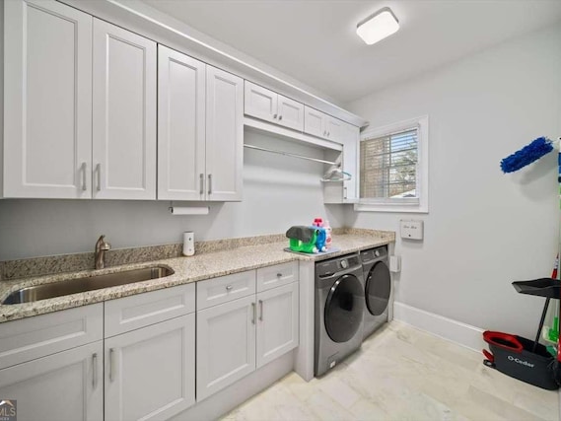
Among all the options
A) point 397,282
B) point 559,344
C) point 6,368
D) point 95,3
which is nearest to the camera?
point 6,368

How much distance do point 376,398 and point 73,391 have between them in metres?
1.76

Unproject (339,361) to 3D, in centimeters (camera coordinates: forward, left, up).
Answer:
(194, -49, -128)

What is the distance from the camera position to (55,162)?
1.11 metres

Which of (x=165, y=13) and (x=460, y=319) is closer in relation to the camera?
(x=165, y=13)

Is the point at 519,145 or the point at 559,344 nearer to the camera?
the point at 559,344

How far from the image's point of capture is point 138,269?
150 centimetres

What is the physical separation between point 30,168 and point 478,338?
11.5 feet

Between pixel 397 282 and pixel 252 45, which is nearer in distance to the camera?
pixel 252 45

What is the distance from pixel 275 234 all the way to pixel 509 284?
2091 mm

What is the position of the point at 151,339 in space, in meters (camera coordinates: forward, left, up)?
(1.12, 0.66, -0.66)

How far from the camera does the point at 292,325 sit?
1757 millimetres

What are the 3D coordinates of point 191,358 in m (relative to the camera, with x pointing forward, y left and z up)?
(1.25, 0.50, -0.83)

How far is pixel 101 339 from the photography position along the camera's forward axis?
98 centimetres

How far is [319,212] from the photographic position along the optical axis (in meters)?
2.97

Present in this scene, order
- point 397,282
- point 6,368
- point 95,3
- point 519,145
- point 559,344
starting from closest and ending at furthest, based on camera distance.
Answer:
point 6,368
point 95,3
point 559,344
point 519,145
point 397,282

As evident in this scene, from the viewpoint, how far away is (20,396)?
829 millimetres

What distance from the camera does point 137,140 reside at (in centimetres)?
135

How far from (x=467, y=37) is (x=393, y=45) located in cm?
57

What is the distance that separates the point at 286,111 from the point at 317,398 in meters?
2.30

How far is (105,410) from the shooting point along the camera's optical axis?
3.26 feet

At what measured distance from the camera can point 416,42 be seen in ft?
6.69

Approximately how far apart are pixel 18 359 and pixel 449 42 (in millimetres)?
3418
